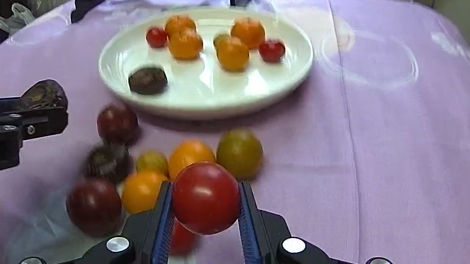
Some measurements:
Suppose one were moved onto the camera's line of sight to the other, both keeping their distances. Which of the dark fruit at (46, 93) or the red tomato at (206, 198) would do the blocking?
Options: the dark fruit | the red tomato
Answer: the red tomato
Spin the picture half a turn in its own plane. Which side of the dark fruit at (46, 93) is the green fruit at (239, 153) on then, right or left?
Options: left | right
Answer: left
Could the gripper sweep through the whole right half of the photo and hit the dark fruit at (46, 93)?
Options: yes | no
Answer: no
